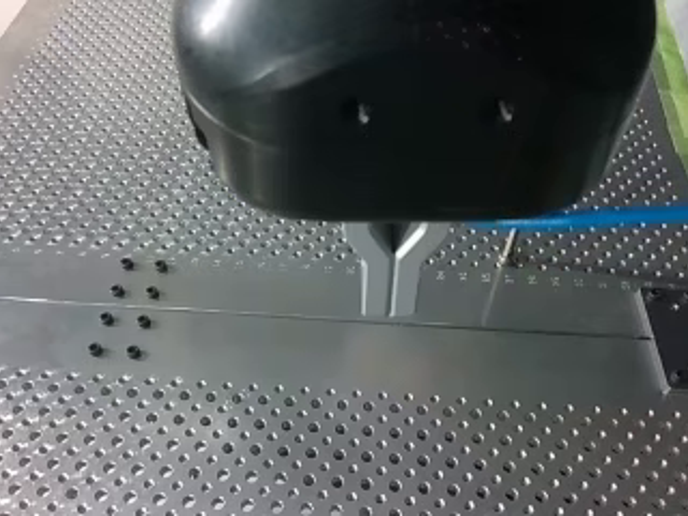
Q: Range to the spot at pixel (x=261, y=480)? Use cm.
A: Its depth is about 45.0 cm.
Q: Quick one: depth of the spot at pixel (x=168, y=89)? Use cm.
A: Maybe 75.2 cm.
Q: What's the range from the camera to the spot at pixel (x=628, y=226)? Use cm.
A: The camera is 62.1 cm from the spot at pixel (x=628, y=226).
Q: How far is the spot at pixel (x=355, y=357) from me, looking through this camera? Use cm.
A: About 51.8 cm from the camera.
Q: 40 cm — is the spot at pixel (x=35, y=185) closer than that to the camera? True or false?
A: False
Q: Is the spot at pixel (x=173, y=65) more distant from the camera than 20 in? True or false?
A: True
